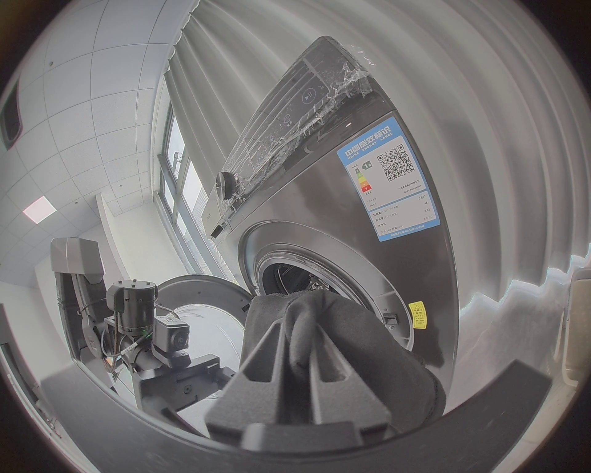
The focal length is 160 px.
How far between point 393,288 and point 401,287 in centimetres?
1.1

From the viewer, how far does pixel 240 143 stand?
239 millimetres

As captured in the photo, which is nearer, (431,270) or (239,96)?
(431,270)

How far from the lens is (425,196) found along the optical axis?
0.12 m

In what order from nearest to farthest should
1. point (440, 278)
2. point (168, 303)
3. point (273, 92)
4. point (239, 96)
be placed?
point (440, 278) < point (273, 92) < point (168, 303) < point (239, 96)

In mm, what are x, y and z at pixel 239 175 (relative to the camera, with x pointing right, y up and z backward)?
(-98, 107, -261)

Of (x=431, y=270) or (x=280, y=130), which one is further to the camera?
(x=280, y=130)

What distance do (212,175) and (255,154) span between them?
39.17 inches

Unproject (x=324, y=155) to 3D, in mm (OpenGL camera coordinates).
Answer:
(31, 88, -162)

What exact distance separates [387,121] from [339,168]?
6.7 centimetres

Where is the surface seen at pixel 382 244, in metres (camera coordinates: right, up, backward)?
(0.097, -0.009, -0.166)

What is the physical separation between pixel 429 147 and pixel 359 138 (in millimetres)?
66

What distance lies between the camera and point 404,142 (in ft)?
0.36

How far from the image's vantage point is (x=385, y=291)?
19.4 cm

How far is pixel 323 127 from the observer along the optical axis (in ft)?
0.48

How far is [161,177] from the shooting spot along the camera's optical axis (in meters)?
2.56

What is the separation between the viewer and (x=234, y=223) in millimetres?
350

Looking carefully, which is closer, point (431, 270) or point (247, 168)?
point (431, 270)

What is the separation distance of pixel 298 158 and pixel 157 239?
13.154ft

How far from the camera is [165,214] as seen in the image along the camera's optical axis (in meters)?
2.93

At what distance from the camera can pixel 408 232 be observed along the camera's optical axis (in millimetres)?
142

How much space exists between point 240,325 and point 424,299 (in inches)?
18.65

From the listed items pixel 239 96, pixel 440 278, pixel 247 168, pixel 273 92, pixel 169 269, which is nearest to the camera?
pixel 440 278
